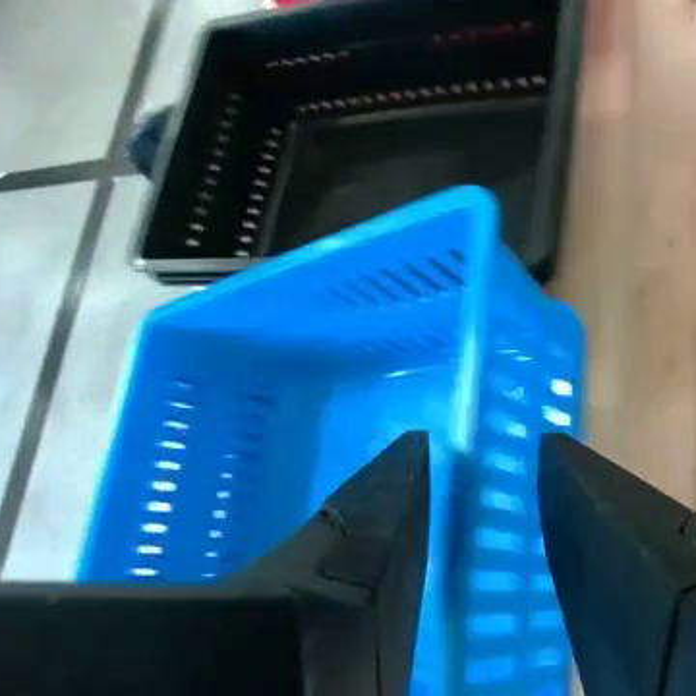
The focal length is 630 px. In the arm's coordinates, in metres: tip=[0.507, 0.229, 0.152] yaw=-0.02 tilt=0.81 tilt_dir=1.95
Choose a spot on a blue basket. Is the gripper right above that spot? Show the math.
Blue basket: pixel (391, 331)
Going straight down, the gripper lands at: (621, 541)
Gap right in the picture ≈ -0.055 m
Gap up in the picture ≈ 0.063 m
Picture right, in the arm's axes = (cos(yaw), sin(yaw)) = (cos(-0.02), sin(-0.02)) = (1.000, -0.020)
Picture up, in the arm's axes = (-sin(yaw), cos(yaw)) = (0.020, 1.000)
Move = gap right * picture right + gap up * picture up = -0.055 * (1.000, -0.020) + 0.063 * (0.020, 1.000) = (-0.054, 0.064) m
New position = tip + move = (0.507, 0.229) + (-0.054, 0.064) = (0.453, 0.293) m
Length of the move = sqrt((-0.054)^2 + 0.064^2) = 0.084 m
Lined up (within 0.02 m)? 0.084 >= 0.02, so no
